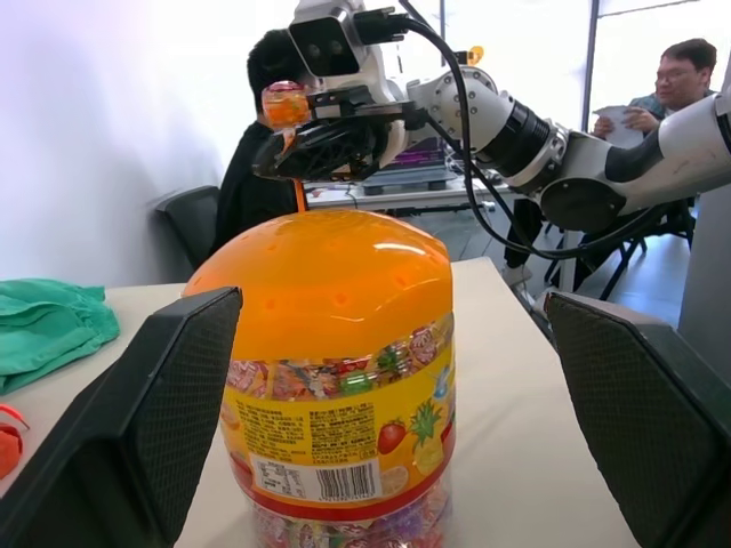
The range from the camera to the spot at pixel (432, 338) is 20.5 cm.
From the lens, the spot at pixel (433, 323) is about 20.5 cm away.
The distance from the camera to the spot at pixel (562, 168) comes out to 37.8 cm.
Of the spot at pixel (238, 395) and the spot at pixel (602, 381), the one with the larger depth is the spot at pixel (238, 395).
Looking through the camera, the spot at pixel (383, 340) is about 19.1 cm away.
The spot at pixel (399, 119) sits 31.3 cm from the camera.
